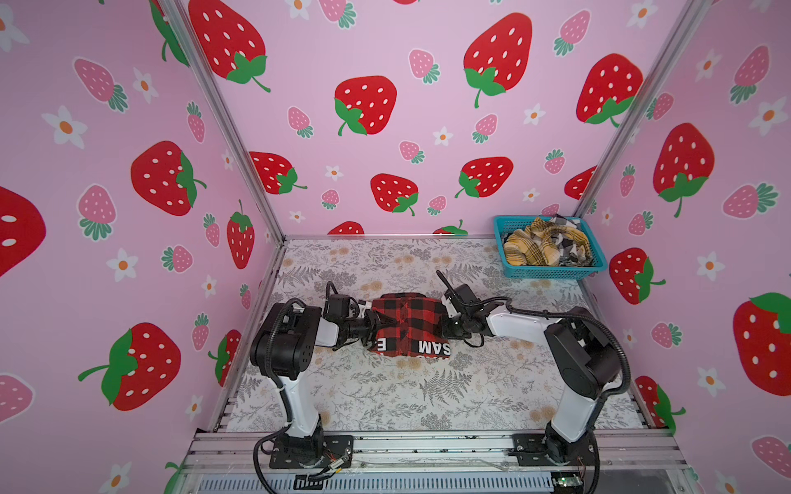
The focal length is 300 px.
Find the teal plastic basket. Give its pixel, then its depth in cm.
(531, 248), 105.8 cm
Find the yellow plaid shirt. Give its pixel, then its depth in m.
(535, 245), 1.059 m
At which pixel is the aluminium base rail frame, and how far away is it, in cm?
(206, 462), 74.4 cm
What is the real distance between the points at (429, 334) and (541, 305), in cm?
41.1
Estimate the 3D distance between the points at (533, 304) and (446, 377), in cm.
40.8
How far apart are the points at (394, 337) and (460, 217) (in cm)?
57.2
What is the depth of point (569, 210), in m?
1.174
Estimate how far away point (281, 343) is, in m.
0.525
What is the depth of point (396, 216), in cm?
119.4
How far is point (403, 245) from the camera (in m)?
1.207
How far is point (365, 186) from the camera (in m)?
1.093
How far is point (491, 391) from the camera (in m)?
0.848
